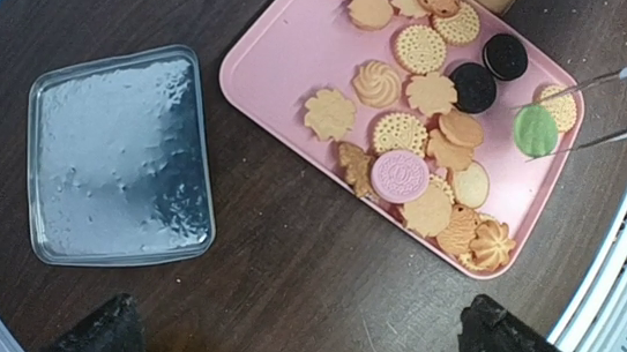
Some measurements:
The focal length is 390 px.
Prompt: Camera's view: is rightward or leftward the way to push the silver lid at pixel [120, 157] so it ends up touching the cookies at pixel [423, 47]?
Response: rightward

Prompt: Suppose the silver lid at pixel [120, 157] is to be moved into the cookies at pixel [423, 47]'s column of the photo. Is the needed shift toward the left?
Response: no

